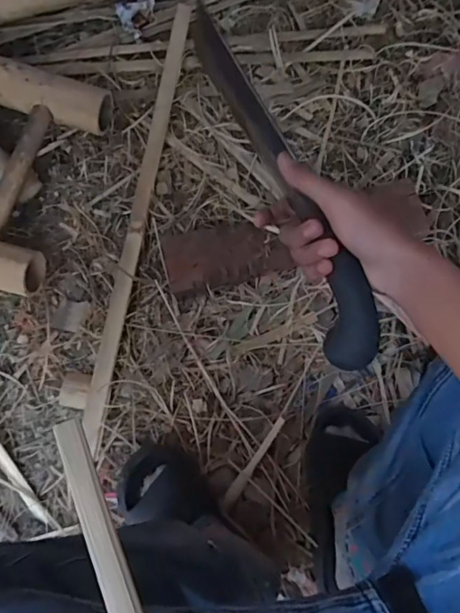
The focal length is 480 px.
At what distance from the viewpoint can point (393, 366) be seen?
0.839m

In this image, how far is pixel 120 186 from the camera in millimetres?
948

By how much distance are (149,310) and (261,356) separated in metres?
0.223

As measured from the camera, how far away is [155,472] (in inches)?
30.15

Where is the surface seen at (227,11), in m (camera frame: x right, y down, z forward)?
(-0.006, -0.660, 1.056)

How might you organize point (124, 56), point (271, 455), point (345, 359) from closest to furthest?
point (345, 359)
point (271, 455)
point (124, 56)

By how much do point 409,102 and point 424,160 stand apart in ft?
0.422

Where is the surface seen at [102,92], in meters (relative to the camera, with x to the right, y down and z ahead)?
(-0.237, -0.396, 0.883)

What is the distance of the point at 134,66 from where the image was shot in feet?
3.295

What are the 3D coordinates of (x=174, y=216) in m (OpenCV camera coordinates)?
(-0.105, -0.173, 0.912)

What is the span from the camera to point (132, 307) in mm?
892

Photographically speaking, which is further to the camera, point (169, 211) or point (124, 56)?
point (124, 56)

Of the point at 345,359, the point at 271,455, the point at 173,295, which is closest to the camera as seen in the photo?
the point at 345,359

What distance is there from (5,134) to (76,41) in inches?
10.52

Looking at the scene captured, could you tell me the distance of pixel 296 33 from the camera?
39.47 inches

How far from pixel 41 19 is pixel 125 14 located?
7.37 inches

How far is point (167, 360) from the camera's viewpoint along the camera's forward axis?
33.56 inches

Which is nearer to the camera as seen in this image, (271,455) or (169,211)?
(271,455)

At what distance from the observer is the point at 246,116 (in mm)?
463

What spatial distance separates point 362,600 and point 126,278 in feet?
2.122

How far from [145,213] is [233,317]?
0.852 feet

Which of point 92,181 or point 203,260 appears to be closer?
point 203,260

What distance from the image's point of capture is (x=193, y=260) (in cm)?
87.0
